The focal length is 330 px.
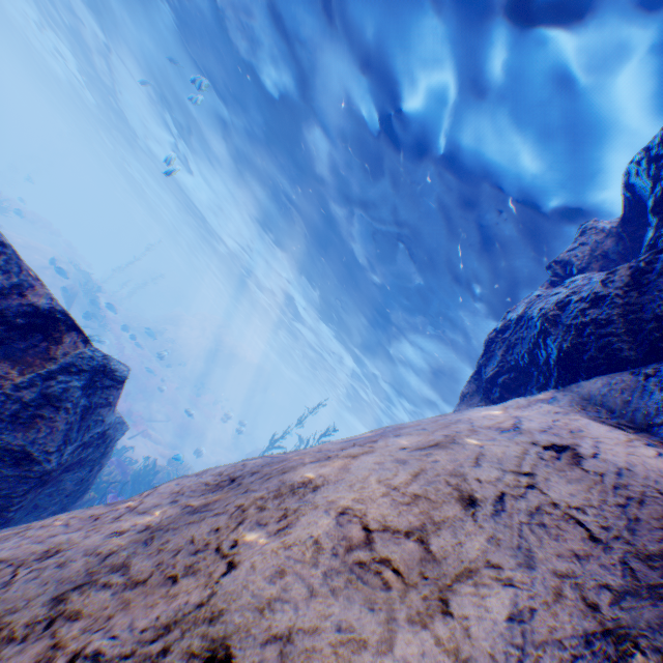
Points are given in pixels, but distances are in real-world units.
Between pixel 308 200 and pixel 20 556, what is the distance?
1278cm

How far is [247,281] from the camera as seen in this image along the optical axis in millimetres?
31828

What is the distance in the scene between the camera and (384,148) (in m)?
8.45

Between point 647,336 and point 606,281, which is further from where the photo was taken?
point 606,281

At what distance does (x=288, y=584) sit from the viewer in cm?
142

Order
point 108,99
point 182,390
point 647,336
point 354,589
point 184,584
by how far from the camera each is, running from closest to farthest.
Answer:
point 354,589 < point 184,584 < point 647,336 < point 108,99 < point 182,390

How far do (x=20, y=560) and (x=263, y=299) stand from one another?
30626 mm

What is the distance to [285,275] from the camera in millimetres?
21672

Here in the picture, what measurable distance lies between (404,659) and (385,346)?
53.7 ft

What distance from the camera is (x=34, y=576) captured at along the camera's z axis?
73.2 inches

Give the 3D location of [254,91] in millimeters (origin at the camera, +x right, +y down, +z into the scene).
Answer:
(-2521, -7833, 10828)

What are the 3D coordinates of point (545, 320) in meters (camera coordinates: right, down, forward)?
(2.51, -0.13, 3.88)

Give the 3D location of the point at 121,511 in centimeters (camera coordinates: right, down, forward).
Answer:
(-167, 143, 264)

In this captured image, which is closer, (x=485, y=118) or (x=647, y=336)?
(x=647, y=336)

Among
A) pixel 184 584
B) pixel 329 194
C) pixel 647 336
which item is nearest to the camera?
pixel 184 584

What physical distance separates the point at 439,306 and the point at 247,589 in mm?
10925

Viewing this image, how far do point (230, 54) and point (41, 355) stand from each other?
11464 mm

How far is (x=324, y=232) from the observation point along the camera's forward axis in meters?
13.8

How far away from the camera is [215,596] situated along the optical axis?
1.38m

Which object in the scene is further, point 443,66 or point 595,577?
point 443,66

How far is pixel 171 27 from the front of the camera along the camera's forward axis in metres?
11.8

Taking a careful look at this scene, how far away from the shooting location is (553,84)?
514 centimetres

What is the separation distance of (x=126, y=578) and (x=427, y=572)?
1.49m
